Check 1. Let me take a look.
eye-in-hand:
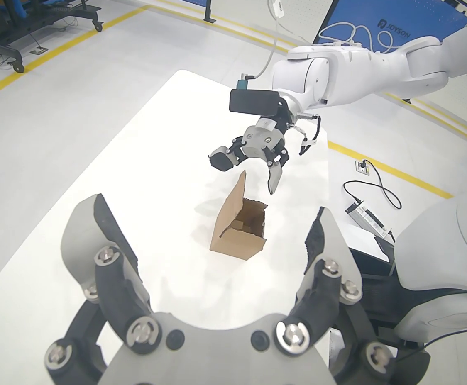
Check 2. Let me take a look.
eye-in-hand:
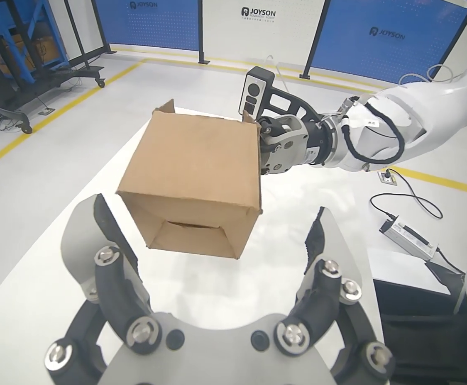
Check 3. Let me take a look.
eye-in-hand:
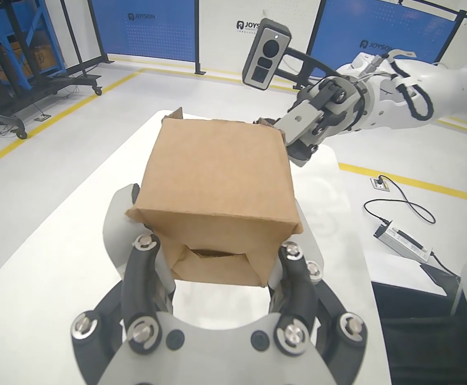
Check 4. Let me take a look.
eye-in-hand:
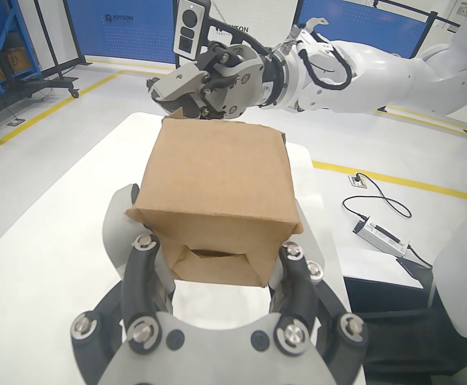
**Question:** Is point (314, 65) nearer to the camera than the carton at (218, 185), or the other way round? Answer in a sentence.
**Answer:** The carton at (218, 185) sits closer.

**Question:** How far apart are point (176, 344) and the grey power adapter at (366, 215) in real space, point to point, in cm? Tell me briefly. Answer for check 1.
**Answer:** 156 cm

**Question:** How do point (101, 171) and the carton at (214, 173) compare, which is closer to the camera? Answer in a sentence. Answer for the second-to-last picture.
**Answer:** The carton at (214, 173) is the nearer one.

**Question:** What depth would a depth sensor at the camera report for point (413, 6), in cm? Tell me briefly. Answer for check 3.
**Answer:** Estimated at 210 cm.

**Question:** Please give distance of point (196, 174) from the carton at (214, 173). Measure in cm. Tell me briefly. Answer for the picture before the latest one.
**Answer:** 1 cm

